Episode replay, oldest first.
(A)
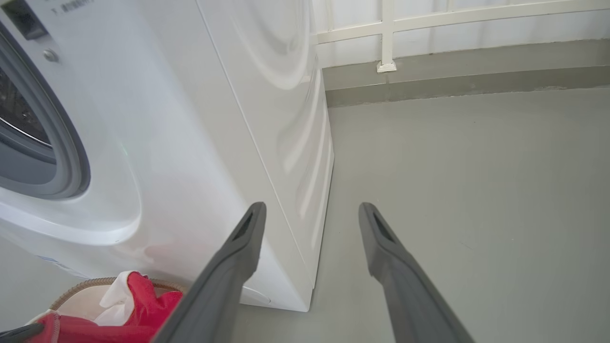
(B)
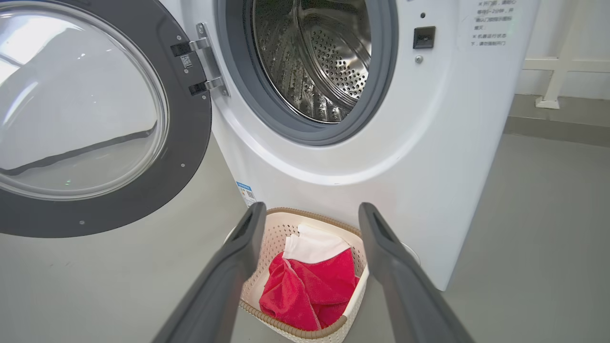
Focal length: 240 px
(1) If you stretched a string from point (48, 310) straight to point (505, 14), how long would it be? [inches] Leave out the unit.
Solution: 45.9
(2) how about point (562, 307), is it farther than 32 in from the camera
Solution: no
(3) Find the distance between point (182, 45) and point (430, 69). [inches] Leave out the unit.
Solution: 17.6
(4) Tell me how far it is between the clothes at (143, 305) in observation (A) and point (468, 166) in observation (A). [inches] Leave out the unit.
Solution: 31.0
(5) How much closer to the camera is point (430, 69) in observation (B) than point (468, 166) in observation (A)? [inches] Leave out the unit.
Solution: 13.7
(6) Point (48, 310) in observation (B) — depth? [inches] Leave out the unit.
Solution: 25.5
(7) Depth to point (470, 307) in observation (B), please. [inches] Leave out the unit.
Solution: 18.7
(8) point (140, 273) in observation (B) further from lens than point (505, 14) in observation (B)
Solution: yes
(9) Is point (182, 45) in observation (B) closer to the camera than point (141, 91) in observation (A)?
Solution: no
